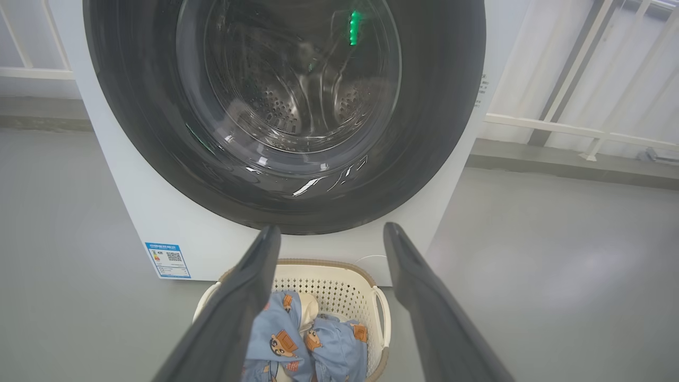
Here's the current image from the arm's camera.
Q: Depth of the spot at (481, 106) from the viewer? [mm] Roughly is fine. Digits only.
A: 388
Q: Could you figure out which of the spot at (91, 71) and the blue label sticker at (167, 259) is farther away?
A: blue label sticker at (167, 259)
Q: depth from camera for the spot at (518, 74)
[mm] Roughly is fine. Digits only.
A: 1162
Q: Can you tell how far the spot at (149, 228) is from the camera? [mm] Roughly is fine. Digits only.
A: 475
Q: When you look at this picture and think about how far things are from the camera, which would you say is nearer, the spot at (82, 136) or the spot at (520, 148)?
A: spot at (82, 136)
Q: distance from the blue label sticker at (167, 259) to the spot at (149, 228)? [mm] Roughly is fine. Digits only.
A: 83
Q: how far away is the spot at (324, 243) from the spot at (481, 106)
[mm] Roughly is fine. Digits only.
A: 360
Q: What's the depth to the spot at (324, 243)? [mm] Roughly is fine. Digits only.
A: 520
